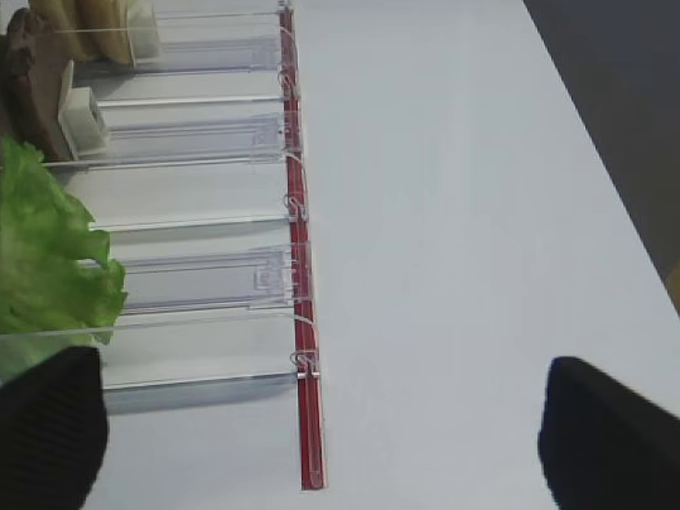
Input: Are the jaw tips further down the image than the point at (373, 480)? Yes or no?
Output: No
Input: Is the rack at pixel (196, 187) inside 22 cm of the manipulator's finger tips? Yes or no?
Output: No
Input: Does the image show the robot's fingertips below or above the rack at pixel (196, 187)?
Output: Below
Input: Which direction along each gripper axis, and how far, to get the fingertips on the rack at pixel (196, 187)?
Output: Left: 8.6 cm / down: 3.7 cm / forward: 28.1 cm
